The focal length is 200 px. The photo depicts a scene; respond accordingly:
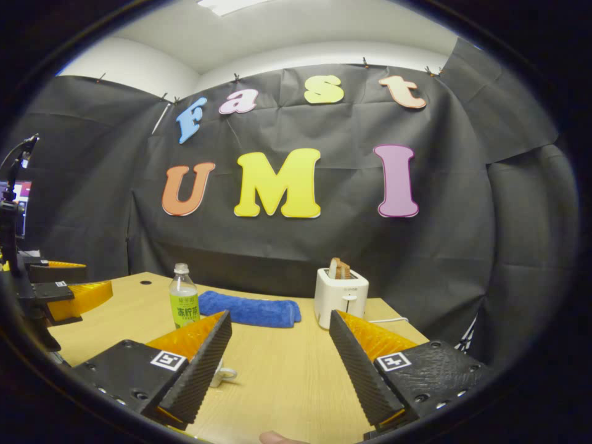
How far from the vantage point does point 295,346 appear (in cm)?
37.8

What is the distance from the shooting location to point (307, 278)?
0.71 meters

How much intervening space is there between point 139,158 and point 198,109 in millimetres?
572

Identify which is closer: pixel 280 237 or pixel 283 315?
pixel 283 315

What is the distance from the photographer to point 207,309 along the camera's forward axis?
1.728 feet

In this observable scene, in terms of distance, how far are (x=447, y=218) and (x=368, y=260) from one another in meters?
0.35

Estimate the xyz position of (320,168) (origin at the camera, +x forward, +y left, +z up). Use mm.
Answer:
(742, -96, 237)

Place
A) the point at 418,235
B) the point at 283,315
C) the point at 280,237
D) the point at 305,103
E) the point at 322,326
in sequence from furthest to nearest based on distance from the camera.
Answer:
the point at 305,103, the point at 280,237, the point at 418,235, the point at 283,315, the point at 322,326

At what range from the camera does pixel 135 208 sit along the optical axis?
0.94 m

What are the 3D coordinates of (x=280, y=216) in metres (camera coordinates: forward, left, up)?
(0.752, 0.059, 0.023)

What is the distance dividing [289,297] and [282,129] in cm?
82.9

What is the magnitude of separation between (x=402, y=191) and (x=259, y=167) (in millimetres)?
581

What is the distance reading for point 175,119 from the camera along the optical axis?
106.0cm

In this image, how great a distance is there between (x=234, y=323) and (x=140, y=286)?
1.764ft

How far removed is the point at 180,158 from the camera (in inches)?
37.16

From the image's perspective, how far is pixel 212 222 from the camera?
811mm

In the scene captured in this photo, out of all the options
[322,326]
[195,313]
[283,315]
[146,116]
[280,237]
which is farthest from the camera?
[146,116]

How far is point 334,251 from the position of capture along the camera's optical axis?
69.2cm

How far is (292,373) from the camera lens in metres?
0.27

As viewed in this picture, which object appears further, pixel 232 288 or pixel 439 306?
pixel 232 288

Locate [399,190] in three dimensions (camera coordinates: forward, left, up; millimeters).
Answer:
(629, -370, 129)

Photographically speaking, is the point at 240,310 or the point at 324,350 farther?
the point at 240,310

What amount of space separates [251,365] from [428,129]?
108.6 centimetres
